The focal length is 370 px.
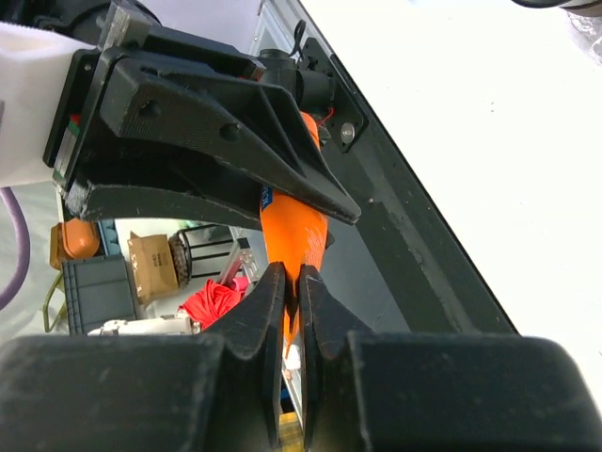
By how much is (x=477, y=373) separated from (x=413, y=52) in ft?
1.563

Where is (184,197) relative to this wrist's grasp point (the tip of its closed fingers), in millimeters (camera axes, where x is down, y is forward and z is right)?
(-31, 10, -46)

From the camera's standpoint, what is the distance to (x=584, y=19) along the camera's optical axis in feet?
0.958

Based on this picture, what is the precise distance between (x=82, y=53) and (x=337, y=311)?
116 millimetres

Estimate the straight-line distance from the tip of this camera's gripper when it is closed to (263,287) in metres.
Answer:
0.038

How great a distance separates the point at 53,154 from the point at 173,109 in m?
0.053

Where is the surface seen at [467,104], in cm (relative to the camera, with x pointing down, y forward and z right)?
(-12.7, 38.7, 17.8)

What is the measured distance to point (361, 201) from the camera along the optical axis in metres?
0.546

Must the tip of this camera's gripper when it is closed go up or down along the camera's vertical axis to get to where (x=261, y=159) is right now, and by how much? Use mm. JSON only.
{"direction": "up", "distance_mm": 46}

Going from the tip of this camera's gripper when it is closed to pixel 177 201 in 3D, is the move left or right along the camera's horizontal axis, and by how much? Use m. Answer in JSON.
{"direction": "left", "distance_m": 0.050}

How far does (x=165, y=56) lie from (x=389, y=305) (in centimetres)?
46.4

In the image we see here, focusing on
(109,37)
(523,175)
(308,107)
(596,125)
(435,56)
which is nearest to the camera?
(109,37)

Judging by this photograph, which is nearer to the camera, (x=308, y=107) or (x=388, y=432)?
(x=388, y=432)

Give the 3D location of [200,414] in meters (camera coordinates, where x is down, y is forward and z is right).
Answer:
(0.017, 0.033, -0.009)

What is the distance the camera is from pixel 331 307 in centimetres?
9.6

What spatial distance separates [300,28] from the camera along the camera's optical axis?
61.0 centimetres

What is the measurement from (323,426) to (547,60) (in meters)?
0.378

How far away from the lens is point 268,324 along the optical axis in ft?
0.276

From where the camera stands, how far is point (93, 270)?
1750 millimetres

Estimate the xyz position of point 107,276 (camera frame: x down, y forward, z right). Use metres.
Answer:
(0.246, 1.752, -0.911)

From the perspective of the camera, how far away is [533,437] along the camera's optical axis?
2.8 centimetres

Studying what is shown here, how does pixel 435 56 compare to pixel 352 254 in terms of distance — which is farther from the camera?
pixel 352 254

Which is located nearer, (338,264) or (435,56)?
(435,56)

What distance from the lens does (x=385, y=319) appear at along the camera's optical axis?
0.538m

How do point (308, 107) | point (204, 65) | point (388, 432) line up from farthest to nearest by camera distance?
point (308, 107), point (204, 65), point (388, 432)

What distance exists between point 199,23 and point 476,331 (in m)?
0.708

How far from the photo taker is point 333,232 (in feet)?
2.029
